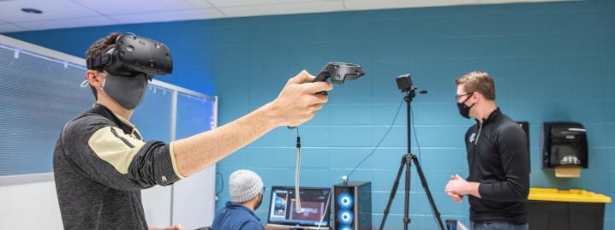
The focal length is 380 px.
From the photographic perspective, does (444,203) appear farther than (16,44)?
Yes

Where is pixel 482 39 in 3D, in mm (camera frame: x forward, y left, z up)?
(3360, -1533, 660)

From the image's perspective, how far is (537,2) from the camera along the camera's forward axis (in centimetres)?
330

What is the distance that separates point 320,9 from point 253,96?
103 centimetres

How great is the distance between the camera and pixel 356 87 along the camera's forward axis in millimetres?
3522

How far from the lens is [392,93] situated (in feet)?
11.3

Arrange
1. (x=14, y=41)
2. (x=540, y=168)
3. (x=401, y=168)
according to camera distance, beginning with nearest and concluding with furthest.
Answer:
1. (x=14, y=41)
2. (x=401, y=168)
3. (x=540, y=168)

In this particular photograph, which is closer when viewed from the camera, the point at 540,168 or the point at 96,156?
the point at 96,156

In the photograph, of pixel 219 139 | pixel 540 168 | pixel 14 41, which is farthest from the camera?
pixel 540 168

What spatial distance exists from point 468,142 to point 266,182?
74.3 inches

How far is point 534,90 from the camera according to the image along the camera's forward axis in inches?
128

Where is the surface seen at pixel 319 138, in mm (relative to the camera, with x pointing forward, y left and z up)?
(3551, -115, -222)

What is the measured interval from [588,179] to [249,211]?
2798 millimetres

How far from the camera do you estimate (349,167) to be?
11.4 feet

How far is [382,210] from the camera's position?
3.41 m

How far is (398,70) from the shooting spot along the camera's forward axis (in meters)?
3.47

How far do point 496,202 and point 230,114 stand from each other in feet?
8.10

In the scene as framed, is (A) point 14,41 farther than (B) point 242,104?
No

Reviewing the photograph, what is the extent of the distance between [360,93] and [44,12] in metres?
3.09

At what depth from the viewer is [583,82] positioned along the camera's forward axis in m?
3.20

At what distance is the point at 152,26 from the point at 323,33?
1772mm

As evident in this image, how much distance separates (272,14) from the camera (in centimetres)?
369

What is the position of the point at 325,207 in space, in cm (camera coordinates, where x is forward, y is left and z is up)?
(295, -14, -71)
